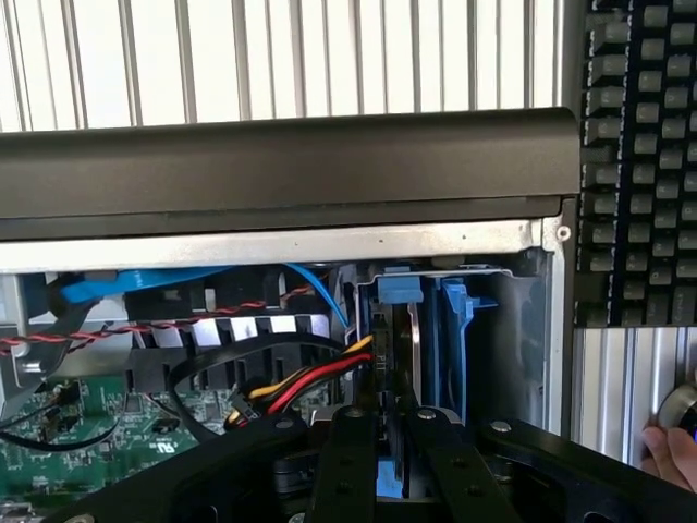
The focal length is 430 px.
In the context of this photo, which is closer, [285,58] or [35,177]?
[35,177]

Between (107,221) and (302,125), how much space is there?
2.90 inches

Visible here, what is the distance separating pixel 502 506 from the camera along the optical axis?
70 millimetres

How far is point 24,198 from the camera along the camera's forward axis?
5.62 inches

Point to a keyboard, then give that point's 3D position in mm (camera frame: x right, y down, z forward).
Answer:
(644, 162), at (192, -67, 275)

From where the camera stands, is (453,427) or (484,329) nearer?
(453,427)

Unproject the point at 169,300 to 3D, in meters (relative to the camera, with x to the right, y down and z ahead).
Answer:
(-0.092, 0.017, 0.219)

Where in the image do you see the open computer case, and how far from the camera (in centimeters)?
(282,162), 14.1 centimeters

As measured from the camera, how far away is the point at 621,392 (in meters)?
0.34

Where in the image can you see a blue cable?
(130,286)

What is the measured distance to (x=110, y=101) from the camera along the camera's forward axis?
1.007 ft

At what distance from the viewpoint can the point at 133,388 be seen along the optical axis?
0.23 m

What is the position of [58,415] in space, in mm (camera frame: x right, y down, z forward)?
(-214, 110, 313)

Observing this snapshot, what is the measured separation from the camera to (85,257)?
146 millimetres

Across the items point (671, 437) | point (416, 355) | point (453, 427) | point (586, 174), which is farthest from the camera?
point (671, 437)

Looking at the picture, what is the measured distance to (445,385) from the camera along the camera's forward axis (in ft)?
0.69

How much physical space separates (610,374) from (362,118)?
1.003 ft

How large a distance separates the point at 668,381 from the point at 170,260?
14.82 inches

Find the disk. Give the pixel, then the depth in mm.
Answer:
(399,292), 158 mm

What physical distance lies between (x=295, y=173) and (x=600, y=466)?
0.11m

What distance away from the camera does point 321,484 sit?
0.08 m
